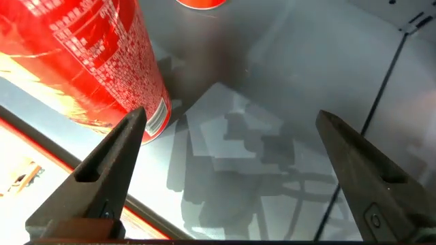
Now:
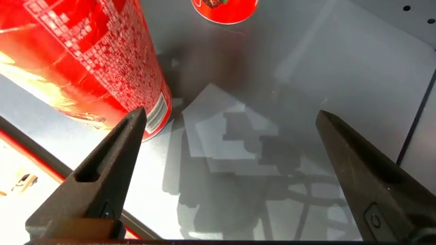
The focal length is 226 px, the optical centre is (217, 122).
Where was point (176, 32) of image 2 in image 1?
[155, 18]
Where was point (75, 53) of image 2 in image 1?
moved
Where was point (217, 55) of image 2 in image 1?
[195, 39]
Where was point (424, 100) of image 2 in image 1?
[390, 76]
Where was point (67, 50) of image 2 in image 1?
moved
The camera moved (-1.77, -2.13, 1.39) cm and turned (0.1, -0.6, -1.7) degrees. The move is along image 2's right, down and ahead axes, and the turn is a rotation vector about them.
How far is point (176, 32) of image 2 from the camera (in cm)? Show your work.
In image 1: (155, 18)
Lens distortion: small
Without the rotation = (155, 18) rotated by (-0.1, 0.6, 1.7) degrees = (161, 17)
Disparity in x = 161 - 176 = -15 px
Pixels from centre = 161 - 217 = -56 px
Depth = (focal length × move right - pixels from centre × move ahead) / disparity = (226 × (-1.77) - (-56) × 1.39) / (-15) = (-400.02 - (-77.84)) / (-15) = -322.18 / (-15) = 21.5 cm
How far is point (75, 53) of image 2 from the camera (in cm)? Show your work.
In image 1: it moved, so can't triangulate
Estimated depth ≈ 7.9 cm
